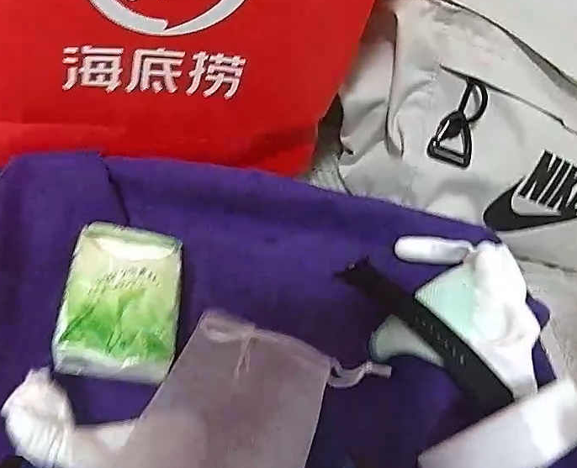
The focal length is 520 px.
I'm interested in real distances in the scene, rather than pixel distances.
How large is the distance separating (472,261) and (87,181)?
0.226 m

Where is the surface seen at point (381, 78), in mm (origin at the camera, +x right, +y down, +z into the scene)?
(68, -110, 350)

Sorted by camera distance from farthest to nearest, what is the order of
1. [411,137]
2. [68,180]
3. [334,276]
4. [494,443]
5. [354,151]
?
[354,151] → [411,137] → [334,276] → [68,180] → [494,443]

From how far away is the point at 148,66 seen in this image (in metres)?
0.260

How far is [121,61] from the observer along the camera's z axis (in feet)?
0.827

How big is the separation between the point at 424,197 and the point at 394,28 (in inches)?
4.69

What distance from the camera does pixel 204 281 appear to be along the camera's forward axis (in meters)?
0.284

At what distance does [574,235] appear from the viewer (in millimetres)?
417

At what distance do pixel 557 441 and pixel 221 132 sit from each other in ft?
0.799

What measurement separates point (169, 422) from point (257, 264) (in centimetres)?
11.9

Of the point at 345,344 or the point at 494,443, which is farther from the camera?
the point at 345,344

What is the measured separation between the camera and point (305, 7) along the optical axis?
0.259 m

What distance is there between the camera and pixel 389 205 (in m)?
0.344

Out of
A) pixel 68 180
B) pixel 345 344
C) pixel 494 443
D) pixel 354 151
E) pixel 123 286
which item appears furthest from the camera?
pixel 354 151

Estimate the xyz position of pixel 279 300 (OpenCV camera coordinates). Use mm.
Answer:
(-5, 38, 295)

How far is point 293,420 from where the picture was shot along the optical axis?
235mm

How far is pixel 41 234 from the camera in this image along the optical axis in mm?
248

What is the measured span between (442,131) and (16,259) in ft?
0.916

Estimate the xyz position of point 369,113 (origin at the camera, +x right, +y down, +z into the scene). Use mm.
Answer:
(59, -87, 361)

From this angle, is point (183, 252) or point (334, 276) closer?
point (183, 252)

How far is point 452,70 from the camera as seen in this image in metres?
0.337

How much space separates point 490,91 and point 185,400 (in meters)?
0.288

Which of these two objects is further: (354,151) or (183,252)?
(354,151)
